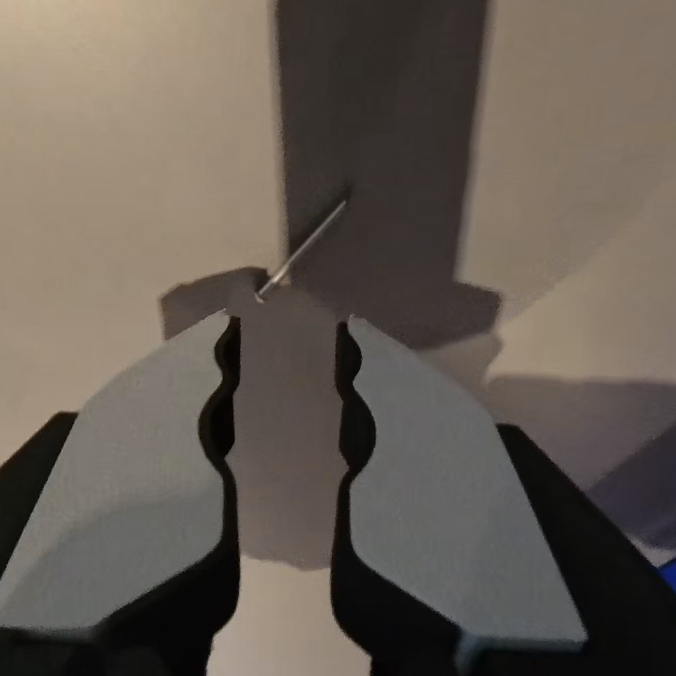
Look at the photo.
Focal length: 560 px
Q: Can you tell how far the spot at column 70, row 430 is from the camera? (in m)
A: 0.086 m
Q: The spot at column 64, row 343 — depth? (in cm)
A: 15.5 cm
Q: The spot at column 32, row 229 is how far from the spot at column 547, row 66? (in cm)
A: 13.5 cm
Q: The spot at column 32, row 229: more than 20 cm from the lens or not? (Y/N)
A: N
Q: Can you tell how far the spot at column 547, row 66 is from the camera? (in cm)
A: 14.7 cm
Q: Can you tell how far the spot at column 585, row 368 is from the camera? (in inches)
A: 8.1 in
